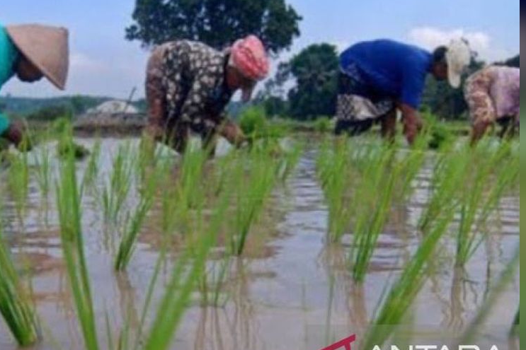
Camera-to-conical straw hat range, in m? Roughly is fine. Format: JSON Answer: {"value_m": 4.4}
